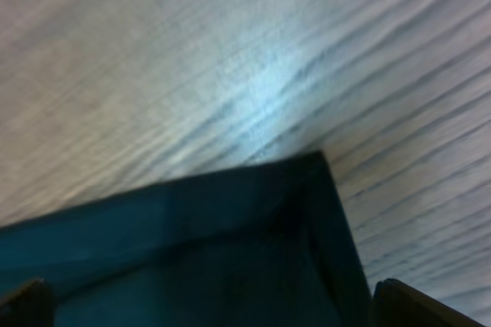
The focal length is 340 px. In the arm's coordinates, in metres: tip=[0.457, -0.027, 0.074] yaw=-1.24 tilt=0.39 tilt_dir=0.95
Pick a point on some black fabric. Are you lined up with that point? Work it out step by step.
Black fabric: pixel (200, 268)
Going straight down, the gripper lands at: (249, 225)
Gap right in the picture: about -0.026 m
Gap up in the picture: about -0.025 m
Picture right, in the arm's axes = (cos(yaw), sin(yaw)) = (cos(-1.24), sin(-1.24)) = (0.325, -0.946)
Picture up, in the arm's axes = (-sin(yaw), cos(yaw)) = (0.946, 0.325)
Move = gap right * picture right + gap up * picture up = -0.026 * (0.325, -0.946) + (-0.025) * (0.946, 0.325) = (-0.032, 0.016) m
New position = tip + move = (0.457, -0.027) + (-0.032, 0.016) = (0.425, -0.011) m
Distance to move = sqrt((-0.032)^2 + 0.016^2) = 0.036 m
Lined up (within 0.02 m)? 0.036 >= 0.02, so no
